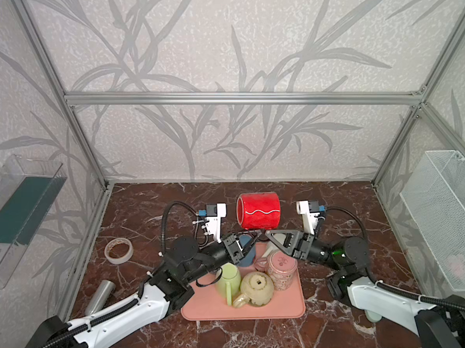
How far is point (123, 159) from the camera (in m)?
1.190
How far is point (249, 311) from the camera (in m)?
0.872
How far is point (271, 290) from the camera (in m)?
0.857
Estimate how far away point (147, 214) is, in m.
1.131
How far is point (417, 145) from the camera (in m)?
1.033
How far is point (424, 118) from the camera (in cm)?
95.8
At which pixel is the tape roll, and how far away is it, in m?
(124, 258), 0.987 m
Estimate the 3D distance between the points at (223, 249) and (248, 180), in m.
0.667
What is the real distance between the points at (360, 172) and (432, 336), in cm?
93.1
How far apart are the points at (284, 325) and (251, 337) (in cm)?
10.4
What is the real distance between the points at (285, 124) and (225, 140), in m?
0.238
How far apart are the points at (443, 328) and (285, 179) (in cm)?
88.9
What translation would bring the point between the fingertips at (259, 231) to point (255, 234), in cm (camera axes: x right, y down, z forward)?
-1.0, 0.6, -0.9
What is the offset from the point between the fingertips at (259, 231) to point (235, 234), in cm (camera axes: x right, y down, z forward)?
-5.8, 0.4, -3.6
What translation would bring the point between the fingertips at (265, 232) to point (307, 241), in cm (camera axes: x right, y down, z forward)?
8.9, 1.5, -4.8
